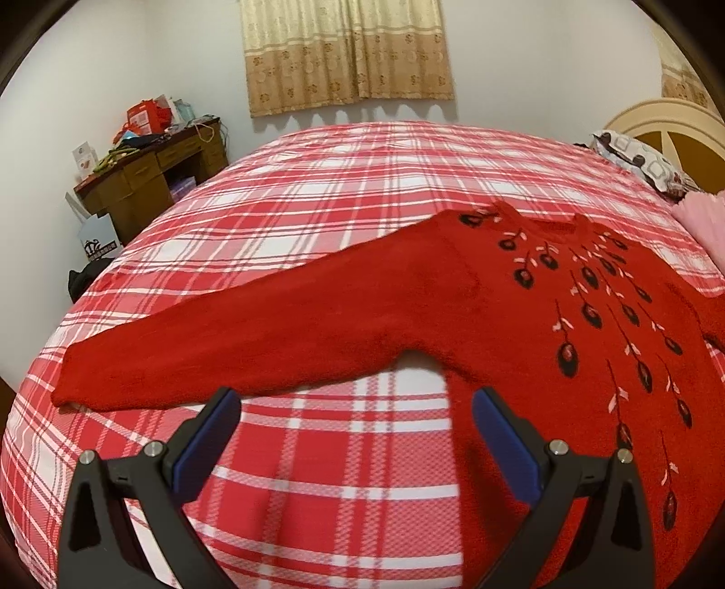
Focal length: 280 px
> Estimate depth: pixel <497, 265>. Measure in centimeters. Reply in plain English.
Pixel <497, 265> sits 22.3 centimeters from the camera.
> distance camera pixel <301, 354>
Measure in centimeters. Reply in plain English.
Seen from the camera, pixel <301, 354> lies at a depth of 17.9 centimeters.
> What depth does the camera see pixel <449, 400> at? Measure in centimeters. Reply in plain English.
Along the camera's viewing axis, pixel <449, 400> is 14.9 centimeters out.
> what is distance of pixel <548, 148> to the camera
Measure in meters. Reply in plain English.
From the lens, pixel <548, 148> is about 0.710 meters away.
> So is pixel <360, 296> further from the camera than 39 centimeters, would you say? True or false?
false
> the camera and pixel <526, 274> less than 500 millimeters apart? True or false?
true
